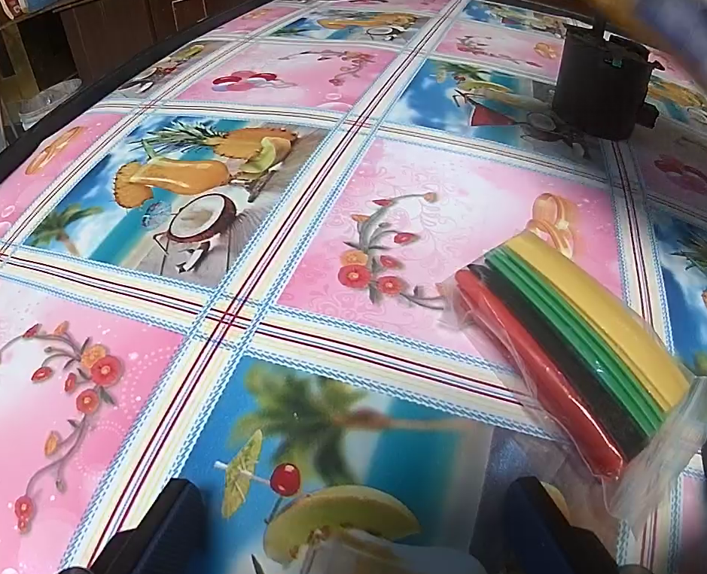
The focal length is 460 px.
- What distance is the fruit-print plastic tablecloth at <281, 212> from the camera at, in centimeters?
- The fruit-print plastic tablecloth at <281, 212> lies at roughly 19.5 cm from the camera.
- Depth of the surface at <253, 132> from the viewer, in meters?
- In this image, the depth of the surface at <253, 132> is roughly 0.246 m.
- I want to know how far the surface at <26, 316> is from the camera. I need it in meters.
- The surface at <26, 316> appears at a camera distance of 0.160 m.
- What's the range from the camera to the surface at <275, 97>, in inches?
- From the lens, the surface at <275, 97> is about 10.9 in away.
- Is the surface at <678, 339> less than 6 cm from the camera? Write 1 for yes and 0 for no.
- 0
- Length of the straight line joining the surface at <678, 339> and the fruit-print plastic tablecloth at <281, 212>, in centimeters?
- As the crow flies, the surface at <678, 339> to the fruit-print plastic tablecloth at <281, 212> is 17.1 cm.
